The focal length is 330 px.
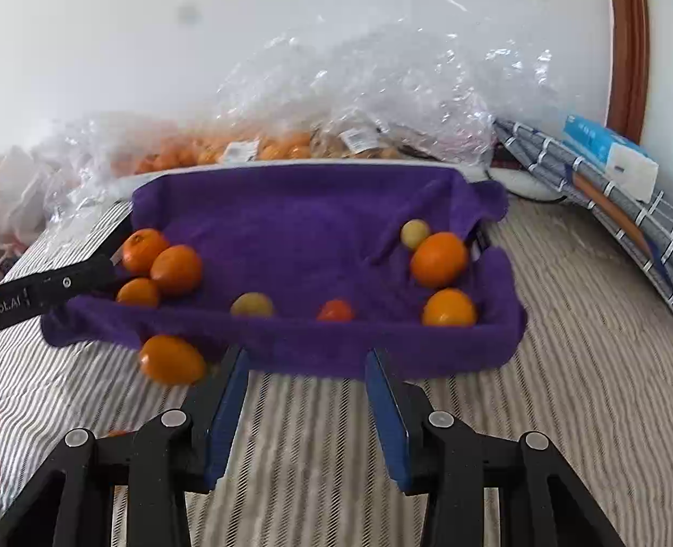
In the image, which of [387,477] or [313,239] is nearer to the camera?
[387,477]

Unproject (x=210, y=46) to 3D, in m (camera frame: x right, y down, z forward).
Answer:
(-0.182, -0.346, 0.392)

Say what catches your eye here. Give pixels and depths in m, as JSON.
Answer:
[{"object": "small red fruit", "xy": [335, 310], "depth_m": 0.197}, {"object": "purple towel", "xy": [299, 205], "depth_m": 0.326}]

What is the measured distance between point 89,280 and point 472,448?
0.860 ft

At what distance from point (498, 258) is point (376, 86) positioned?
287 mm

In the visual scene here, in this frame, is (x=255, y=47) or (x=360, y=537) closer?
(x=360, y=537)

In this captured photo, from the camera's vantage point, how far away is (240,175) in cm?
33.8

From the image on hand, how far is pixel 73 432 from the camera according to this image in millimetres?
58

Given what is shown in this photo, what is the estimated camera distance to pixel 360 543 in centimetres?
11.8

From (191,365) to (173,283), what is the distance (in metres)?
0.076

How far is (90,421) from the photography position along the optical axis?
0.160 meters

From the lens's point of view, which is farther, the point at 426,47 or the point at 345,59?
the point at 345,59

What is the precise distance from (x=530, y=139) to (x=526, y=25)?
142 mm

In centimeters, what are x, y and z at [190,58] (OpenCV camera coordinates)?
(-21.9, -33.6, 40.2)

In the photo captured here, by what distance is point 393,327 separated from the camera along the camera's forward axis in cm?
17.0

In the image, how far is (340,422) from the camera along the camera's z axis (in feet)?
0.554

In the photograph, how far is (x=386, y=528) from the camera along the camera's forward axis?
0.402 feet

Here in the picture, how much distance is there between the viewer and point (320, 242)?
279 millimetres
